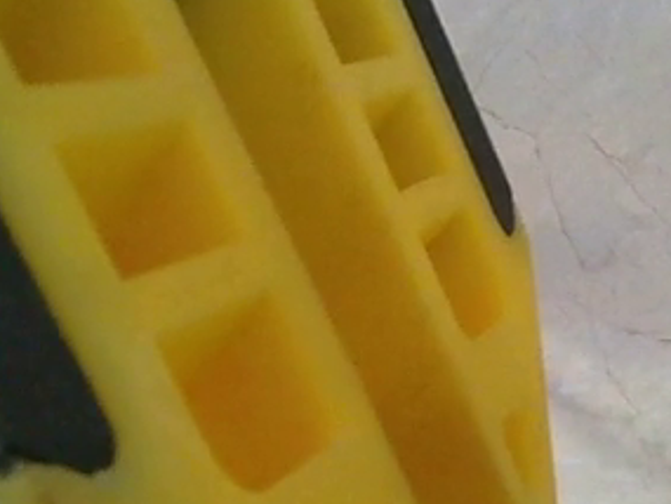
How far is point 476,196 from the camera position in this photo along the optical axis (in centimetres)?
8.4

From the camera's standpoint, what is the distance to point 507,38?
1.164ft

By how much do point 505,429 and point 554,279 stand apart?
0.683 feet

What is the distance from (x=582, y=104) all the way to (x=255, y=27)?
263mm

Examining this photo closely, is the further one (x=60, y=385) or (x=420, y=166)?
(x=420, y=166)

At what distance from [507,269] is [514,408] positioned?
0.014m

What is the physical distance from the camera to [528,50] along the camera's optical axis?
34.5 cm

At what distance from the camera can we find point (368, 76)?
0.252ft

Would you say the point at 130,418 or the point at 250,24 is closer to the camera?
the point at 130,418

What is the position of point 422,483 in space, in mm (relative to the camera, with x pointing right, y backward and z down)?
(7, -72, 18)

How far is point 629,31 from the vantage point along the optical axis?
1.091 ft

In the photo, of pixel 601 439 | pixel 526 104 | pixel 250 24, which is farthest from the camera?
pixel 526 104

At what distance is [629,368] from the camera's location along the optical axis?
0.246m

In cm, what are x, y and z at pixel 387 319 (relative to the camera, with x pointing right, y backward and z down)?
(0.4, -7.1, 0.5)

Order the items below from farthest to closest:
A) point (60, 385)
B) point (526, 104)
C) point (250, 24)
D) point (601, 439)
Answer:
1. point (526, 104)
2. point (601, 439)
3. point (250, 24)
4. point (60, 385)

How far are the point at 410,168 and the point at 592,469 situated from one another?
0.566 feet

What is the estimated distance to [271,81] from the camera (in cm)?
7.2

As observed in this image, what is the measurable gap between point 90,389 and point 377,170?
3.5 cm

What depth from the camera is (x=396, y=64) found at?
0.267ft

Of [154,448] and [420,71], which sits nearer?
[154,448]

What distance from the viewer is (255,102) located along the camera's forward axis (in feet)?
0.240

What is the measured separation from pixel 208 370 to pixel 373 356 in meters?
0.021

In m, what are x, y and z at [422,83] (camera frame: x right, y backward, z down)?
(0.008, -0.084, -0.015)
